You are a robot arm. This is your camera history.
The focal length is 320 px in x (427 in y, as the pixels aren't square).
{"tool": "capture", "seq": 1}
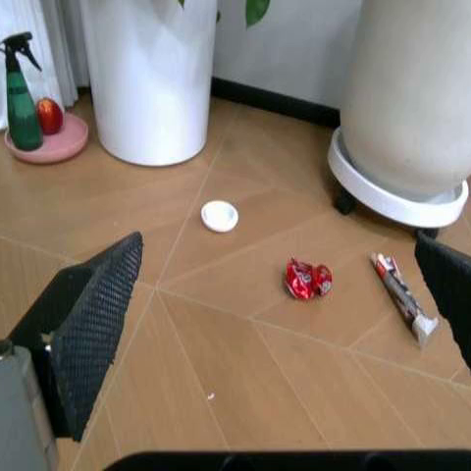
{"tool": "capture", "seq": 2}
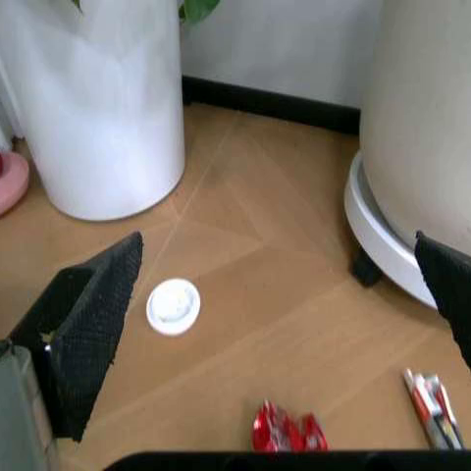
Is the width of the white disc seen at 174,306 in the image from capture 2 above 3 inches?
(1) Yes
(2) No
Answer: 1
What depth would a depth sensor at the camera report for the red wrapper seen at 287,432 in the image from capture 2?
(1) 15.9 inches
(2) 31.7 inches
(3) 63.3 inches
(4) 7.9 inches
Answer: 1
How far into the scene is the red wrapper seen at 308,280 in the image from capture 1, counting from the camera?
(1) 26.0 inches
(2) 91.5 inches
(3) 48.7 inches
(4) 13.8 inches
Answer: 1
